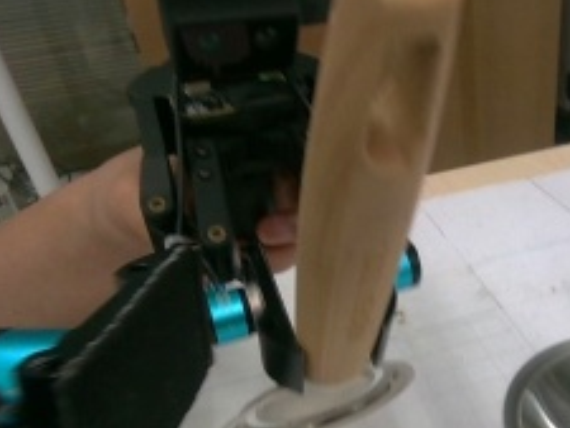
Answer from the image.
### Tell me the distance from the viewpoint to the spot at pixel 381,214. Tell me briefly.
11.1 cm, roughly.

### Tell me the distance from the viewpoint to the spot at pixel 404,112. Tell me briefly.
9.8 cm, roughly.

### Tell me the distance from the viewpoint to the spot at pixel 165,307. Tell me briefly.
8.3 cm, roughly.

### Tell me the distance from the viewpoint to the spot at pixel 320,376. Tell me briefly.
14.3 cm, roughly.

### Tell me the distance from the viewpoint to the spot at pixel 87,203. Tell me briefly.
31.5 cm, roughly.

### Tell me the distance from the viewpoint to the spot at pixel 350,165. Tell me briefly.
10.5 cm, roughly.

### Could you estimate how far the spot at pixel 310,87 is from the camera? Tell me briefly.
Its depth is about 21.7 cm.

